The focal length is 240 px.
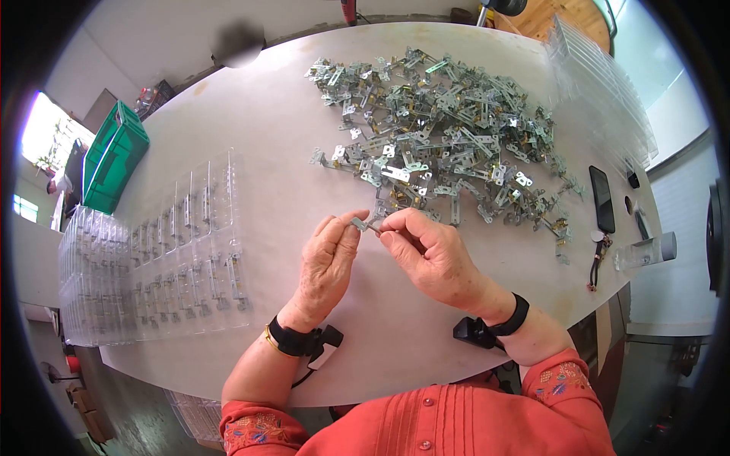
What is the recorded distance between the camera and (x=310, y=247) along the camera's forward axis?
26.9cm

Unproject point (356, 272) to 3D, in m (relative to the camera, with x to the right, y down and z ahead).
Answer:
(-0.020, 0.055, 0.354)

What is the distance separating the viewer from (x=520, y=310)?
24.2 cm

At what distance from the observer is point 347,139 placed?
0.402m

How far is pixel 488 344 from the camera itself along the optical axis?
0.936ft

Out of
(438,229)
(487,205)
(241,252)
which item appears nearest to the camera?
(438,229)

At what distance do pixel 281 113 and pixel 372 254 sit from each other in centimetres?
35.9

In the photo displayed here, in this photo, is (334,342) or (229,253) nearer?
(334,342)

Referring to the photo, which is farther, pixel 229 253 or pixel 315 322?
pixel 229 253

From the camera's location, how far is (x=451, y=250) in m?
0.228

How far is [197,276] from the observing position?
1.125 ft

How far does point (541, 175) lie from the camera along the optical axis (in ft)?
1.236

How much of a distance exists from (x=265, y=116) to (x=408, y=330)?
20.13 inches

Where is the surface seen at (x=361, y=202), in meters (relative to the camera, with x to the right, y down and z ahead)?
(-0.012, -0.054, 0.373)

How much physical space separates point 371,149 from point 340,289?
23.2 centimetres

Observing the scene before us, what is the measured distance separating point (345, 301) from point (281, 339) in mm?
114

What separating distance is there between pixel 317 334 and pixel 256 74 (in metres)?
0.640

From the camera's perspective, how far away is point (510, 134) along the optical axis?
37.1 cm

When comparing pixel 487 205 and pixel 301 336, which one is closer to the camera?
pixel 301 336

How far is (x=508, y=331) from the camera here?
0.248m

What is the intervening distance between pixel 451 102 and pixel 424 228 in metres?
0.257

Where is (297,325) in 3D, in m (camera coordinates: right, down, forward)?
(-0.090, 0.112, 0.271)

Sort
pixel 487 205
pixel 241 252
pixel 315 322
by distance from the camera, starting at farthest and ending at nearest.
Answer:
pixel 241 252, pixel 487 205, pixel 315 322
